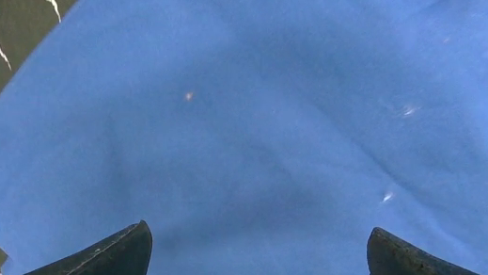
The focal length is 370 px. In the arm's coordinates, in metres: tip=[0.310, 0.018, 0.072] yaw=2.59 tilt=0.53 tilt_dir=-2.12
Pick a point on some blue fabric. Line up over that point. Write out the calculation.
Blue fabric: pixel (271, 110)
Spot straight below the gripper: (258, 190)
Offset right in the picture ≈ 0.007 m
Offset up in the picture ≈ 0.043 m
Picture right, in the arm's axes = (cos(yaw), sin(yaw)) = (cos(2.59), sin(2.59)) = (-0.852, 0.524)
Picture up, in the arm's axes = (-sin(yaw), cos(yaw)) = (-0.524, -0.852)
Move = offset right × picture right + offset up × picture up = 0.007 × (-0.852, 0.524) + 0.043 × (-0.524, -0.852) = (-0.028, -0.033) m
New position = tip + move = (0.310, 0.018) + (-0.028, -0.033) = (0.282, -0.015) m
Length of the move = √((-0.028)² + (-0.033)²) = 0.043 m
Already lined up (within 0.02 m)? 0.043 ≥ 0.02, so no
